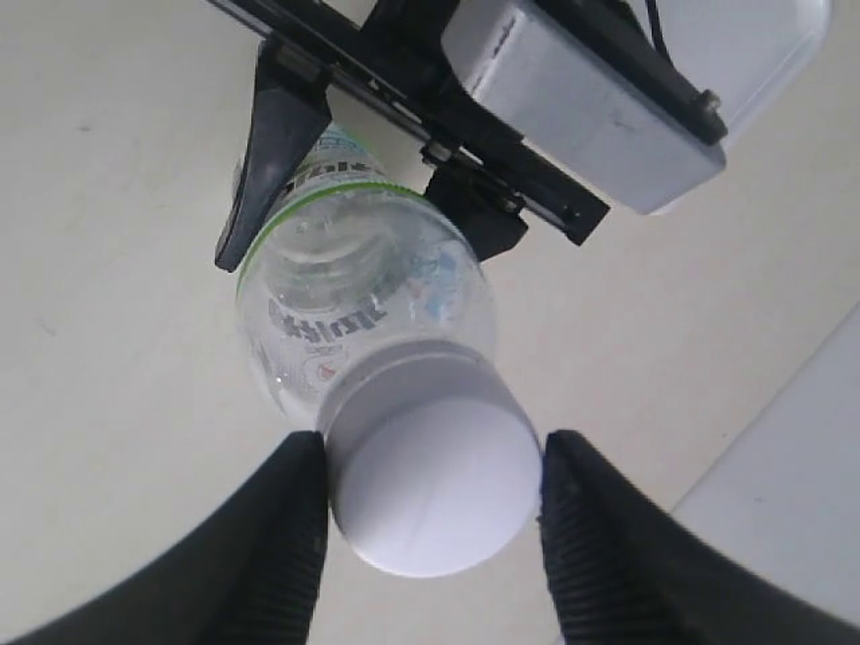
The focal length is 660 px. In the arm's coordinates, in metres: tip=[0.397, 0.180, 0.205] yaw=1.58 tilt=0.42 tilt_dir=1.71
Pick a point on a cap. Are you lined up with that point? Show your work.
Cap: at (430, 491)
Spot straight below the gripper: (436, 482)
Offset right in the image: about -0.006 m
Offset up in the image: about 0.006 m
Image right, in the arm's axes = (cos(yaw), sin(yaw)) = (cos(1.58), sin(1.58)) = (-0.009, 1.000)
Image up, in the arm's axes = (-sin(yaw), cos(yaw)) = (-1.000, -0.009)
Move = offset right * image right + offset up * image up = -0.006 * (-0.009, 1.000) + 0.006 * (-1.000, -0.009) = (-0.006, -0.006) m
Target = tip + move = (0.397, 0.180) + (-0.006, -0.006) = (0.391, 0.174) m
Distance to move = sqrt((-0.006)^2 + (-0.006)^2) = 0.008 m
Lined up (within 0.02 m)? 0.008 < 0.02, so yes
